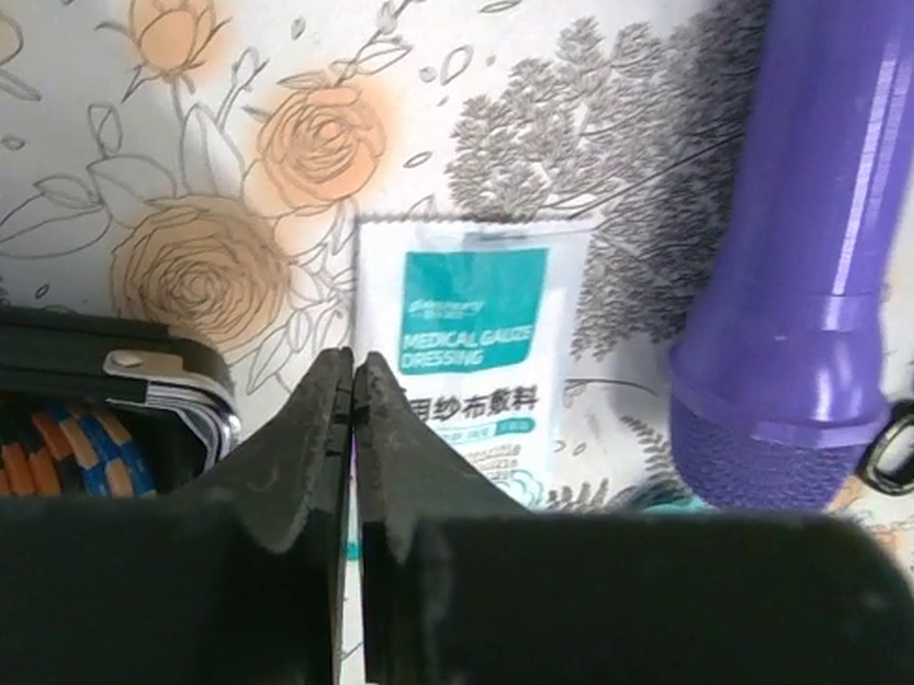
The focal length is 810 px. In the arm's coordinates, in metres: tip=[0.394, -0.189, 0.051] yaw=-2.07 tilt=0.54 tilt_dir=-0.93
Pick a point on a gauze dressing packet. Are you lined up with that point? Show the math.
Gauze dressing packet: at (465, 312)
Going straight down, the gripper lands at: (309, 281)
Offset right in the image ≈ 0.038 m
Offset up in the image ≈ -0.011 m
Image right, in the arm's axes = (cos(yaw), sin(yaw)) = (cos(-2.07), sin(-2.07)) = (-0.479, -0.878)
Image up, in the arm's axes = (-sin(yaw), cos(yaw)) = (0.878, -0.479)
Move = offset right · image right + offset up · image up = 0.038 · (-0.479, -0.878) + (-0.011) · (0.878, -0.479) = (-0.028, -0.028) m
Goal = tip + move = (0.394, -0.189) + (-0.028, -0.028) = (0.366, -0.217) m
Length of the move = √((-0.028)² + (-0.028)²) = 0.040 m
Lined up (within 0.02 m)? 0.040 ≥ 0.02, so no
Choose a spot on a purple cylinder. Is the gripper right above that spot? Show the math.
Purple cylinder: at (778, 404)
Going straight down, the gripper lands at: (309, 281)
Offset right in the image ≈ 0.097 m
Offset up in the image ≈ -0.022 m
Image right, in the arm's axes = (cos(yaw), sin(yaw)) = (cos(-2.07), sin(-2.07)) = (-0.479, -0.878)
Image up, in the arm's axes = (-sin(yaw), cos(yaw)) = (0.878, -0.479)
Move = offset right · image right + offset up · image up = 0.097 · (-0.479, -0.878) + (-0.022) · (0.878, -0.479) = (-0.066, -0.075) m
Goal = tip + move = (0.394, -0.189) + (-0.066, -0.075) = (0.328, -0.264) m
Length of the move = √((-0.066)² + (-0.075)²) = 0.100 m
Lined up (within 0.02 m)? 0.100 ≥ 0.02, so no
